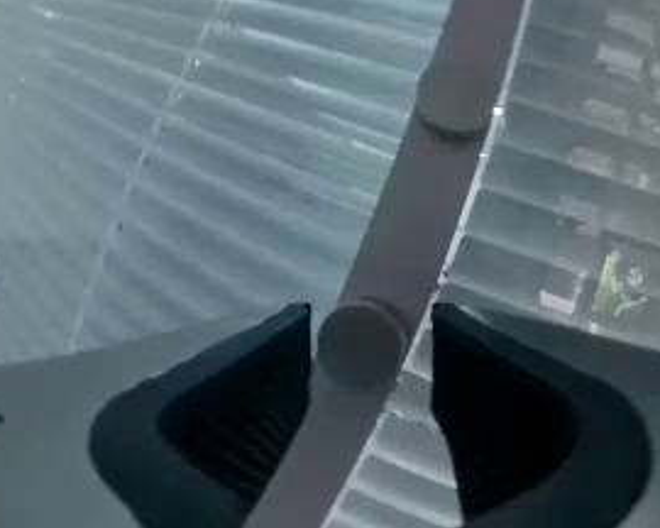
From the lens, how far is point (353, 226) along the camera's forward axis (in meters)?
0.18

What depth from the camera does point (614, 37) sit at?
0.430 feet

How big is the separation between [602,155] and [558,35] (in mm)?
66

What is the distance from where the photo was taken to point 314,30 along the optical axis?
180 millimetres

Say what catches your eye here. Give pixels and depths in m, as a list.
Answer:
- smooth grey upright post (468,37): 0.124 m

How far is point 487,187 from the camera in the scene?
0.16m

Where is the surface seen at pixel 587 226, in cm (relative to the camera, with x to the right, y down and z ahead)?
(11.6, -1.0, 14.7)

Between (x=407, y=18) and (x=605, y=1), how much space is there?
0.11 meters

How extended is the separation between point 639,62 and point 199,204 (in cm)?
25.1

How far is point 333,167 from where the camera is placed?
180 millimetres

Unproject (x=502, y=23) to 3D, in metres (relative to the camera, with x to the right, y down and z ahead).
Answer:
(0.072, -0.095, 0.119)

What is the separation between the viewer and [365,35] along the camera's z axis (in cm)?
17.1

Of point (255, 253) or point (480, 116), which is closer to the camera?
point (480, 116)

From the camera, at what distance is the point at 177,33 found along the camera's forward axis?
0.21 m

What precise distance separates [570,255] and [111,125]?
288 millimetres

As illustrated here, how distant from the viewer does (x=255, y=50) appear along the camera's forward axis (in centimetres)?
19.1

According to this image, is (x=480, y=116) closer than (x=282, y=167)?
Yes

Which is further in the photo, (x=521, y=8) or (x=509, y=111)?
(x=509, y=111)
